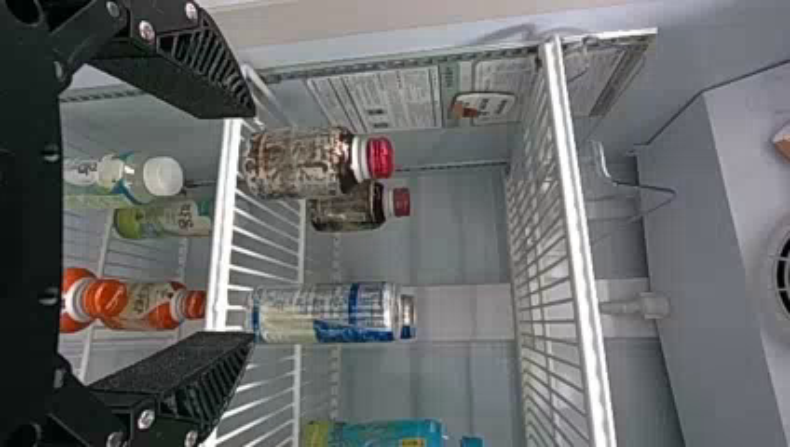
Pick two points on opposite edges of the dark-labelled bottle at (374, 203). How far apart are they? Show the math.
Actual size ≈ 13.0 cm
Opposite edges: (312, 224), (409, 192)
Size in the image = √((409 − 312)² + (224 − 192)²) = 102 px
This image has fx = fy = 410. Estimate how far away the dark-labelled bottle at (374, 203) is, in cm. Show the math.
Distance = focal length × actual size ÷ size in the image = 410 × 13.0 ÷ 102 = 52.3 cm
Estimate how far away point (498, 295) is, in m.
0.61
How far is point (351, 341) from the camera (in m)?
0.35
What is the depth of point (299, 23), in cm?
34.7
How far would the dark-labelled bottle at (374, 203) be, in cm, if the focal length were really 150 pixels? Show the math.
Distance = focal length × actual size ÷ size in the image = 150 × 13.0 ÷ 102 = 19.1 cm
